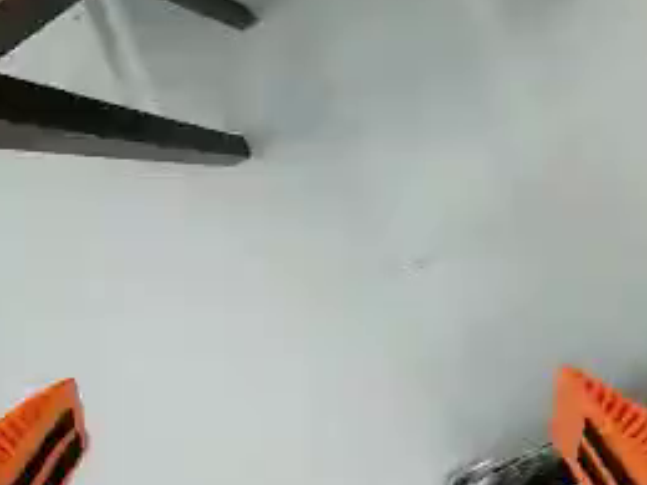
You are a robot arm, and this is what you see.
Query: Now find how far point (172, 466) is from point (386, 182). (Unit: mm)
Result: A string stretched from point (386, 182) to point (172, 466) would measure 753 mm.
Query: Now find how far point (591, 145) is from point (73, 359). (Unit: mm)
Result: A string stretched from point (73, 359) to point (591, 145) would measure 1123 mm.
Query: Now find how far point (484, 307) is from point (237, 292). (Unit: mm)
Result: A string stretched from point (237, 292) to point (484, 307) would measure 469 mm.
Query: I want to know how far point (484, 307) is from the camera. (Unit: mm)
Result: From the lens, point (484, 307) is about 1019 mm away.
Query: What distance is point (386, 182) from the camera at? (Unit: mm)
Result: From the viewpoint of this photo, point (386, 182) is 1054 mm away.
Query: Give me the range from the camera to point (591, 145). (Unit: mm)
Result: The estimated depth of point (591, 145) from the camera is 945 mm.
Query: Find the depth of point (172, 466). (Unit: mm)
Result: In this image, the depth of point (172, 466) is roughly 1255 mm.
